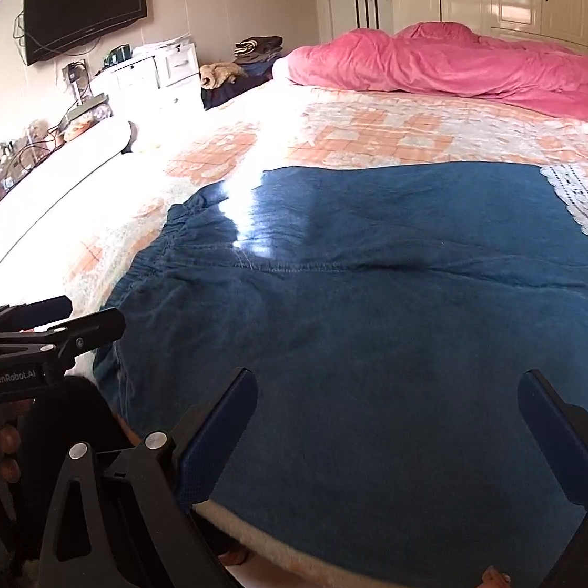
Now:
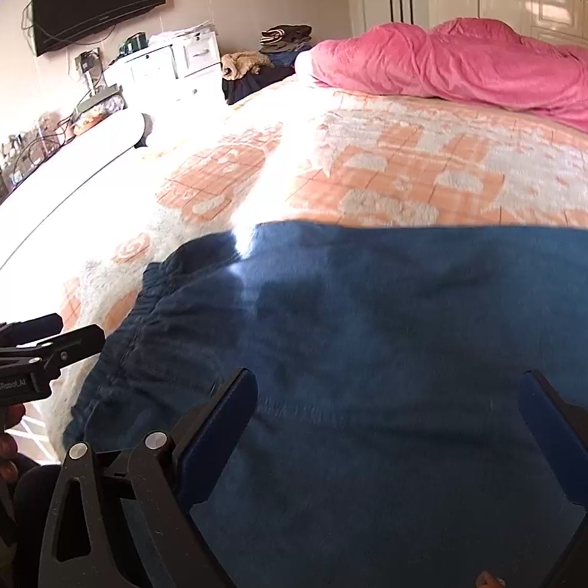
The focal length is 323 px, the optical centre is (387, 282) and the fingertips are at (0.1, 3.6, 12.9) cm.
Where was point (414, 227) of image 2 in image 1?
[382, 167]
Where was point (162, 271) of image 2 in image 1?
[185, 206]
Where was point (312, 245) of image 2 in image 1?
[306, 177]
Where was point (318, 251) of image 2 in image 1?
[310, 180]
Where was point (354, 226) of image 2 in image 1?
[336, 169]
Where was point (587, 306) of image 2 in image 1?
[517, 205]
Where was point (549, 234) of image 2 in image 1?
[486, 165]
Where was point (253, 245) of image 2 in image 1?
[262, 179]
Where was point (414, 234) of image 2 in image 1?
[381, 170]
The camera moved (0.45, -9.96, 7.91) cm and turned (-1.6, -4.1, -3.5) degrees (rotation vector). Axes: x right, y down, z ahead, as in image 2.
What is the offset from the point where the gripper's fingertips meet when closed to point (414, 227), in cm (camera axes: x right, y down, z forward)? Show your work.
Same point in image 1: (382, 167)
Lens distortion: too large to triangulate
Depth by eye ~ 29.0 cm
Right of the camera = (x - centre x) * depth / focal length = (414 - 387) * 29.0 / 323 = 2.4 cm
Down from the camera = (y - centre y) * depth / focal length = (227 - 282) * 29.0 / 323 = -4.9 cm
From the fingertips = (right, down, depth) - fingertips = (2.4, -4.9, 29.0) - (0.1, 3.6, 12.9) = (2.3, -8.5, 16.1) cm
Would the fingertips close on that exact spot? no
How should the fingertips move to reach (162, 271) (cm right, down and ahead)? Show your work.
Same point in image 1: (185, 206)
Lens distortion: too large to triangulate
Depth by eye ~ 24.5 cm
Right of the camera ~ -20.8 cm
Down from the camera ~ -1.1 cm
From the fingertips = (right, down, depth) - fingertips = (-20.8, -1.1, 24.5) - (0.1, 3.6, 12.9) = (-20.9, -4.7, 11.6) cm
Would the fingertips close on that exact spot? no
